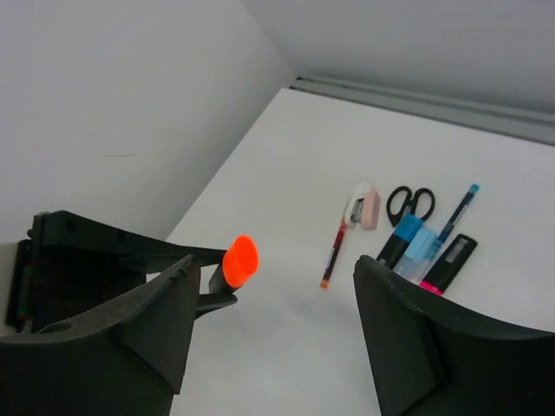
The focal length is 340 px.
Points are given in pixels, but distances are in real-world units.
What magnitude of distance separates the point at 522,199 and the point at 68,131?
757mm

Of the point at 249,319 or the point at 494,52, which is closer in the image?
the point at 494,52

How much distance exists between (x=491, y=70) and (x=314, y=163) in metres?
0.293

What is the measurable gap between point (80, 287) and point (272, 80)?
2.518 feet

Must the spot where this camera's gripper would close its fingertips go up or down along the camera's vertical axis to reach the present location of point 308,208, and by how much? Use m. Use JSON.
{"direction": "up", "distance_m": 0.026}

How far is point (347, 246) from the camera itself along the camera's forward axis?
490mm

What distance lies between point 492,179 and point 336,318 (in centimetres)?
26.3

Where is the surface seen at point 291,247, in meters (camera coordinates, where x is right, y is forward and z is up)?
(0.016, 0.549, -0.060)

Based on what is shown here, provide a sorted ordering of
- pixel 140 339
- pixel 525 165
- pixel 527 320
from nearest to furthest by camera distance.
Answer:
1. pixel 140 339
2. pixel 527 320
3. pixel 525 165

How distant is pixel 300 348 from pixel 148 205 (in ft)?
1.745

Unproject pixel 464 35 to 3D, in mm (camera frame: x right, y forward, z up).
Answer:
(240, 443, 229)

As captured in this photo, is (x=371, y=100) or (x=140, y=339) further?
(x=371, y=100)

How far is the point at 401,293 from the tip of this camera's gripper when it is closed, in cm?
6.3

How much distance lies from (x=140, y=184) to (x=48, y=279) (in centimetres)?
62.6

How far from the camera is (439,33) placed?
465mm

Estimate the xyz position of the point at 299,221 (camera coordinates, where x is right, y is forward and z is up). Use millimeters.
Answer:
(29, 565, -18)

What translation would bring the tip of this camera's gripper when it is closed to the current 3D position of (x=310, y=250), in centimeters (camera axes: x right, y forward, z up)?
(4.5, 37.6, -3.8)

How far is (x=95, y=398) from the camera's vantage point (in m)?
0.065

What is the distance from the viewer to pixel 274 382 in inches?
17.94

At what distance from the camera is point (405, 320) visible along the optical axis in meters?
0.090

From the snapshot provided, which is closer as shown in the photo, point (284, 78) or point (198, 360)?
point (198, 360)

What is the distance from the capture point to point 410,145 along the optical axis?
0.509m

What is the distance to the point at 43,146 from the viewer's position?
0.645m

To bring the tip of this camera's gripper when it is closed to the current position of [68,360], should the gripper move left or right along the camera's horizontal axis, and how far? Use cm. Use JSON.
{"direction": "left", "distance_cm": 3.4}

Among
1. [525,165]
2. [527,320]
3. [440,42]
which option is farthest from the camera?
[440,42]

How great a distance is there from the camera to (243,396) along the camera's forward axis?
0.472m

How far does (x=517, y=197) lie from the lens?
15.40 inches
